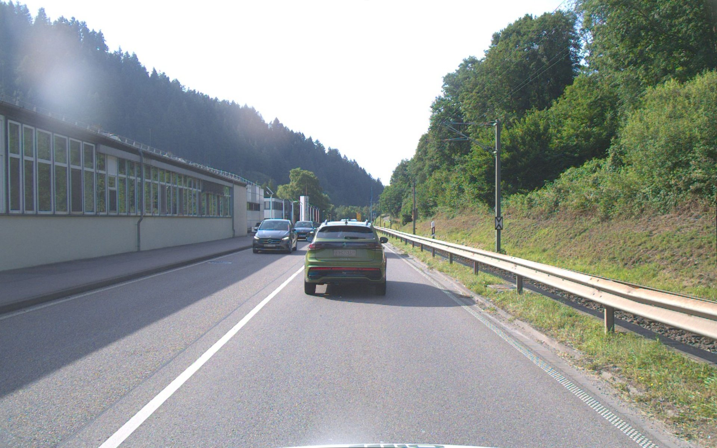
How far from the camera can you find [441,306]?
11060 millimetres

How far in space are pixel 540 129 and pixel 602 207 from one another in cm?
2582

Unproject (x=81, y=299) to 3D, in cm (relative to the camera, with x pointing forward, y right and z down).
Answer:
(1143, -536, 143)

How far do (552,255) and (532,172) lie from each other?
92.0 feet

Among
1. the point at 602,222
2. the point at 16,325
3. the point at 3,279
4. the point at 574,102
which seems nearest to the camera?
the point at 16,325

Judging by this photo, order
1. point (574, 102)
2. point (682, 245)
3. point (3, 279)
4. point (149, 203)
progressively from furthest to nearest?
point (574, 102) → point (149, 203) → point (682, 245) → point (3, 279)

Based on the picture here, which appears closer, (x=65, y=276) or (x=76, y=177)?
(x=65, y=276)

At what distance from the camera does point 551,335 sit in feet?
26.2

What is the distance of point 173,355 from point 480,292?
7377mm

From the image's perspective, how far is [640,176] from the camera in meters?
30.5

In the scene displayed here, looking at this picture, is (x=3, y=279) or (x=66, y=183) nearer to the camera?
(x=3, y=279)

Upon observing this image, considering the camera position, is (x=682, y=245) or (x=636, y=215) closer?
(x=682, y=245)

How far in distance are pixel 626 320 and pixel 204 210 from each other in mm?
31521

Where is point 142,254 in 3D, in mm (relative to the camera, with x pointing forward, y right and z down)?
(23599, -8684, 1265)

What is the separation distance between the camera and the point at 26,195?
54.1ft

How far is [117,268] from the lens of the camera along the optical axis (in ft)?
55.7

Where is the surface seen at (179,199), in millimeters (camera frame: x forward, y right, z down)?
(31212, -9562, -1024)

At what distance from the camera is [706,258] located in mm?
19581

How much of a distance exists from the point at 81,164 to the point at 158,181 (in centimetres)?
791

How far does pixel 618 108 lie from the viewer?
49.3m

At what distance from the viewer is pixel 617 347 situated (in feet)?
21.6

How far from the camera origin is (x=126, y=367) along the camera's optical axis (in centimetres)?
634

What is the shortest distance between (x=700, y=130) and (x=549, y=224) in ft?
51.0
